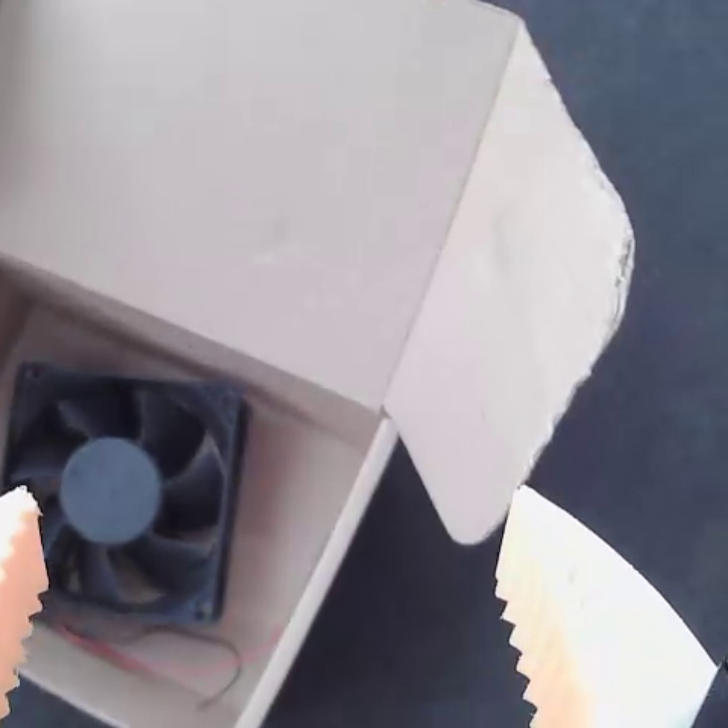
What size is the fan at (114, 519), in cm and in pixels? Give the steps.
Real size ≈ 9.4 cm
Opposite edges: (103, 607), (132, 380)
Size in pixels = √((132 - 103)² + (607 - 380)²) = 229 px
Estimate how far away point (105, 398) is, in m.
0.34
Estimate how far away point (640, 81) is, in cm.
36.3
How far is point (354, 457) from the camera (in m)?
0.34
